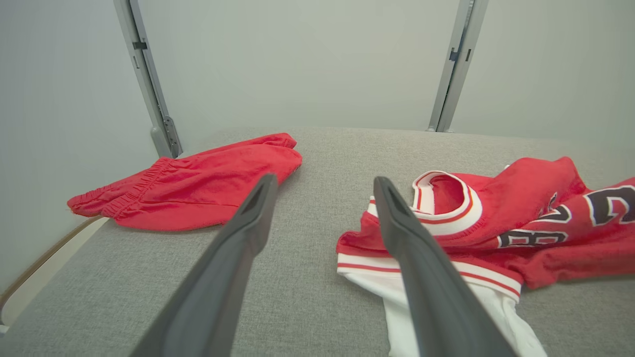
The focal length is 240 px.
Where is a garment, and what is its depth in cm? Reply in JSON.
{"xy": [184, 195], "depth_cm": 28.3}
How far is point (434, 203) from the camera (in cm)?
28.0
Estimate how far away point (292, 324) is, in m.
0.188
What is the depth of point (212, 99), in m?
0.865
